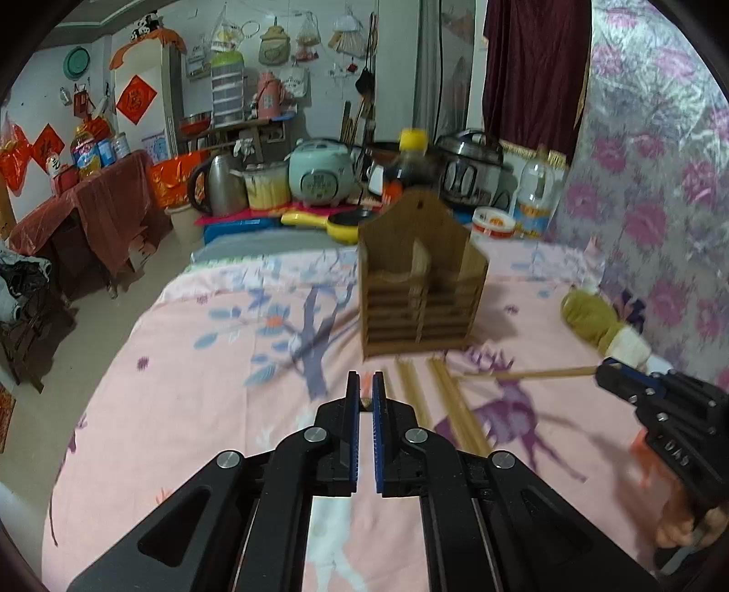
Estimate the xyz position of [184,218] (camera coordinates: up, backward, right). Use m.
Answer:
(0.616, -1.520, -1.213)

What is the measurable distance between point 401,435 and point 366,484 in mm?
192

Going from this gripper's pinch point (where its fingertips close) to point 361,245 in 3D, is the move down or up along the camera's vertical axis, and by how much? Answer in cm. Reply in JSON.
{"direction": "up", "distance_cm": 10.7}

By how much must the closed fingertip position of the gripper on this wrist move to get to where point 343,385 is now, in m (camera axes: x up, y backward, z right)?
(-0.052, -0.185, -0.026)

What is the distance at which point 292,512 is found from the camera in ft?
0.146

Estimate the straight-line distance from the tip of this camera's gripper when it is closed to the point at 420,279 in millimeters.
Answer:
189

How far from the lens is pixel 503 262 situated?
564 mm

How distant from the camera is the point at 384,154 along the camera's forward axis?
0.749 meters

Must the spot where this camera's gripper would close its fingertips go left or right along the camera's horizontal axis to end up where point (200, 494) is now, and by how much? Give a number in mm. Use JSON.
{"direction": "left", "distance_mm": 38}

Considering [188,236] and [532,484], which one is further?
[188,236]

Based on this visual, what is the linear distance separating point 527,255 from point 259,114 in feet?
6.284

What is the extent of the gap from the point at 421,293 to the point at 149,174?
204.8 centimetres

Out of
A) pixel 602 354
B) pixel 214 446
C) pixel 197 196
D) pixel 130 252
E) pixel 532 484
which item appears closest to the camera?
pixel 532 484

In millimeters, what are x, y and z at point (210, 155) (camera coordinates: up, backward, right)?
(1083, -1521, -1089)

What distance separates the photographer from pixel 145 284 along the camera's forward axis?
4.346ft

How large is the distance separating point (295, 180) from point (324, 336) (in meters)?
0.640

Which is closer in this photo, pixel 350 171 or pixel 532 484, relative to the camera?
pixel 532 484

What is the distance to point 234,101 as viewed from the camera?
54.81 inches

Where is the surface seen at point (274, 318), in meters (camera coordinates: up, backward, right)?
(-0.013, -0.408, -0.139)

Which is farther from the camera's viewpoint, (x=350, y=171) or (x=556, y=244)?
(x=350, y=171)

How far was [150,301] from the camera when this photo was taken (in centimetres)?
121.7

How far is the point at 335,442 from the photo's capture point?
71 millimetres

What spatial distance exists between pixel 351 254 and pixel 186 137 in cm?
186.4

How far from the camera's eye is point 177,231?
5.150 ft

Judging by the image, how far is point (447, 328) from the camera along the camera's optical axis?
0.342 metres

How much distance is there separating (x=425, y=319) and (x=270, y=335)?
0.212m

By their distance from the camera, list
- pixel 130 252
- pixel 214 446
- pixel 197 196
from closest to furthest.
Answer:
pixel 214 446 → pixel 197 196 → pixel 130 252
